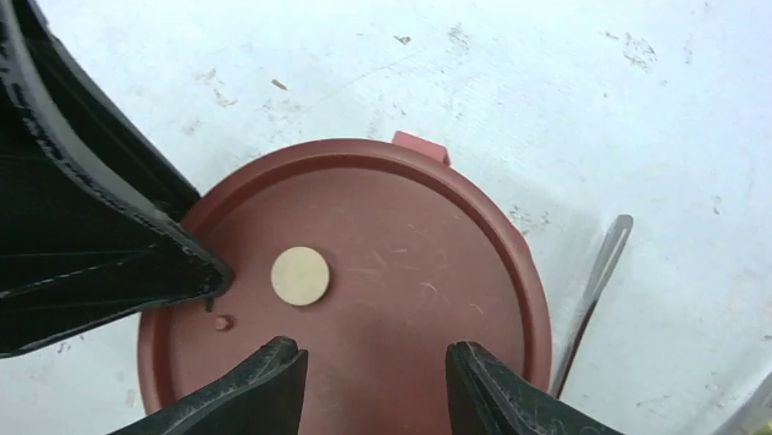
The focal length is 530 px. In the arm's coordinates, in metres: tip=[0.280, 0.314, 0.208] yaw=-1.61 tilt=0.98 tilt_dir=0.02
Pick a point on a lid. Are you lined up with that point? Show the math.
Lid: pixel (431, 284)
Where the gripper would land if lowered straight down: (384, 342)
Error right in the picture ~ 0.016 m
Error up in the picture ~ 0.022 m
Picture right, in the arm's axes = (cos(yaw), sin(yaw)) = (cos(-1.61), sin(-1.61)) = (-0.039, -0.999)
Picture up, in the arm's axes = (-sin(yaw), cos(yaw)) = (0.999, -0.039)
Move = error right * picture right + error up * picture up = 0.016 * (-0.039, -0.999) + 0.022 * (0.999, -0.039) = (0.021, -0.017) m
Target = tip + move = (0.280, 0.314) + (0.021, -0.017) = (0.301, 0.297) m
Length of the move = sqrt(0.021**2 + (-0.017)**2) = 0.027 m
Lined up (within 0.02 m)? 0.027 >= 0.02, so no
